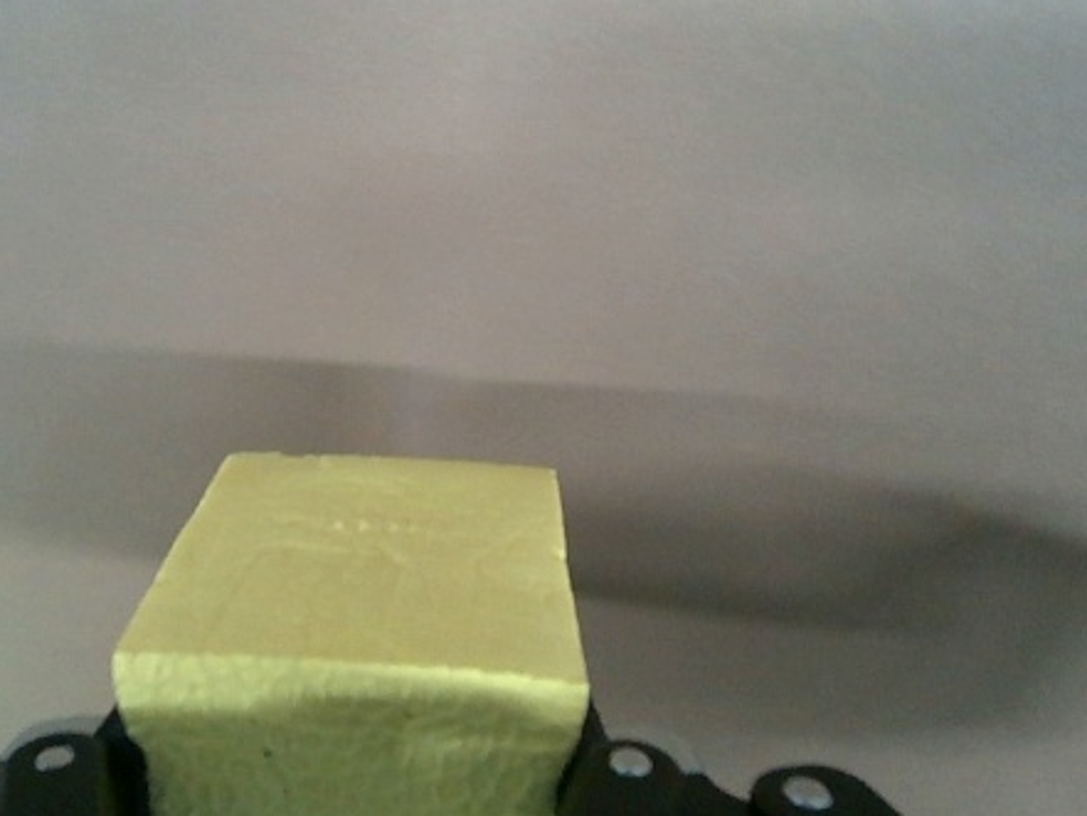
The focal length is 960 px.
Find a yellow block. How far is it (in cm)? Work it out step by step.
Position in the image: (353, 691)
Endpoints: (117, 689), (587, 689)
Size in pixels = 587 - 117 = 470 px
Real size: about 5.7 cm
Depth = focal length * real size / size in pixels = 960 * 5.7 / 470 = 11.6 cm
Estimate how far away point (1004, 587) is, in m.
0.238
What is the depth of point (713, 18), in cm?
18.6
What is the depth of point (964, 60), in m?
0.185
